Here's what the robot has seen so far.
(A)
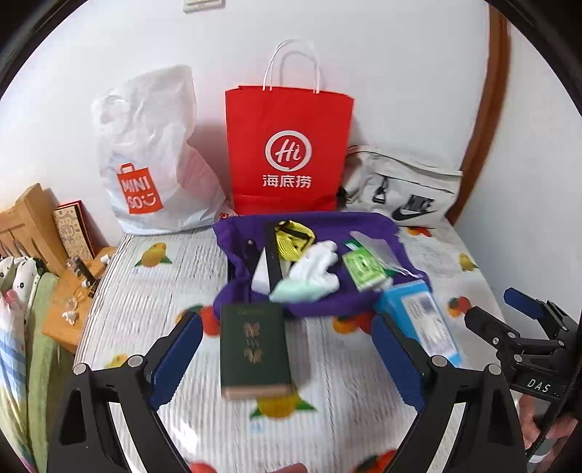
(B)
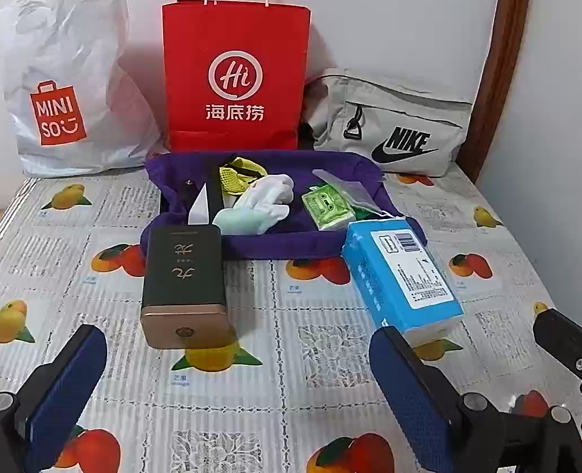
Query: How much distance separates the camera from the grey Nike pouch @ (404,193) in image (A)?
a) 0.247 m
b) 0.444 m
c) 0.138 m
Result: b)
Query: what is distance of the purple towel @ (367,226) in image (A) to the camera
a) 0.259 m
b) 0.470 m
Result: b)
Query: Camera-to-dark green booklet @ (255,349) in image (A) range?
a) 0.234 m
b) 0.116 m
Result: a)
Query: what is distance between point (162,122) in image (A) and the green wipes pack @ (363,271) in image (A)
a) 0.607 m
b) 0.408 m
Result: b)
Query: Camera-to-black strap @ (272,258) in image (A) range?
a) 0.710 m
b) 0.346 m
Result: b)
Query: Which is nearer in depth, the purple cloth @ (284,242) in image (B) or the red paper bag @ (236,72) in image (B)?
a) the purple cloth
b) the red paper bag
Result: a)
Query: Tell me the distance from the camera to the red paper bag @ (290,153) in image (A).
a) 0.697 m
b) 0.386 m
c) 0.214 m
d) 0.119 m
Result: b)
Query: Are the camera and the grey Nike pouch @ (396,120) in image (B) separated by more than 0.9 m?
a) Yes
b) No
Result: b)
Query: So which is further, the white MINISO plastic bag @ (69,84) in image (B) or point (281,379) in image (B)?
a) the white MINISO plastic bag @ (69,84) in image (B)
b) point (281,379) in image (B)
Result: a)
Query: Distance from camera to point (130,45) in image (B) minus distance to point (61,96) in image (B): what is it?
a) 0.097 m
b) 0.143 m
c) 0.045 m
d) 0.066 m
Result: b)
